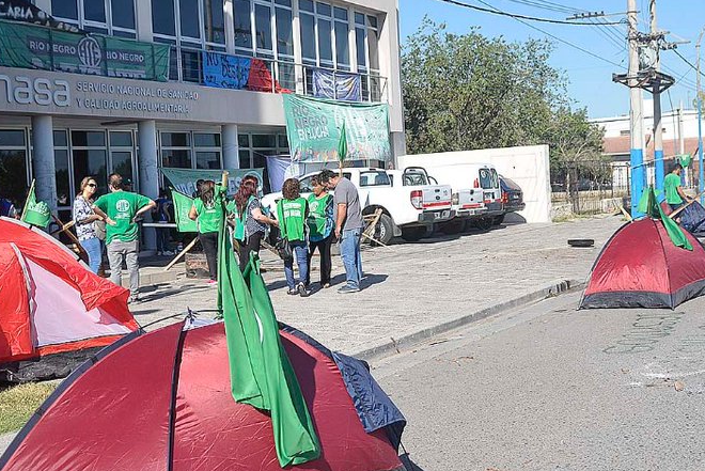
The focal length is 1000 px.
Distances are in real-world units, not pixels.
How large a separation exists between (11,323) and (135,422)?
5089mm

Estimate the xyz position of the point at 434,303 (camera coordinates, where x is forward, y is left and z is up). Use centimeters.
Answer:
(1380, -113, -95)

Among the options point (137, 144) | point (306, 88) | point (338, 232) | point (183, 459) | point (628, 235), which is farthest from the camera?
point (306, 88)

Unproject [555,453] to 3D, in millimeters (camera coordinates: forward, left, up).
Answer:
(6366, -1301, -1395)

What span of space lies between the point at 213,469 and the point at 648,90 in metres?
29.7

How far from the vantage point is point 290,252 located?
606 inches

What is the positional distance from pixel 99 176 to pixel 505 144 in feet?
77.4

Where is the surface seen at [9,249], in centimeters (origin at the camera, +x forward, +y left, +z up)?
(909, 315, -13)

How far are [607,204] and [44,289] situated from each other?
104 ft

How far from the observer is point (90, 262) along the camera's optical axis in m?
14.0

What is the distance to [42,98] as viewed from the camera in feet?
69.0

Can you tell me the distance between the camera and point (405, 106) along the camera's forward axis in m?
44.2

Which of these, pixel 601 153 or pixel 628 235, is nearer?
pixel 628 235

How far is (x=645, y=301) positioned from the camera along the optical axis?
12.4m

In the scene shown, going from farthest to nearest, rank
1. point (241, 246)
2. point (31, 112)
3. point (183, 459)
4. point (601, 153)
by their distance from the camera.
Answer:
1. point (601, 153)
2. point (31, 112)
3. point (241, 246)
4. point (183, 459)

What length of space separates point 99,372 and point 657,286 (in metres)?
9.18

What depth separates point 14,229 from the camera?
9.43m

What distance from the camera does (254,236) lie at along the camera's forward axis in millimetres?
14147

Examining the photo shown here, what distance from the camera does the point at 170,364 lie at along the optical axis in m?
4.51

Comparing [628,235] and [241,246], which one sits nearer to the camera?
[241,246]

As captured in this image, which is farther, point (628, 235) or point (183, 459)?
point (628, 235)

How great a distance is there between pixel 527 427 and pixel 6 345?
4.75 m

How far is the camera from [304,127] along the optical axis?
26.8m
